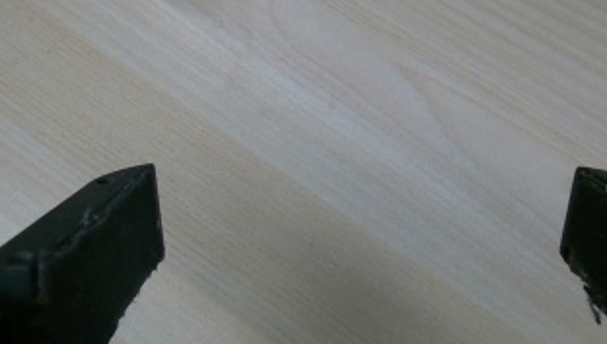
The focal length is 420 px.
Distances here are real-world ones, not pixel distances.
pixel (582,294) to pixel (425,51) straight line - 0.118 m
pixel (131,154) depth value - 0.171 m
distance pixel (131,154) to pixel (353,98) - 0.093 m
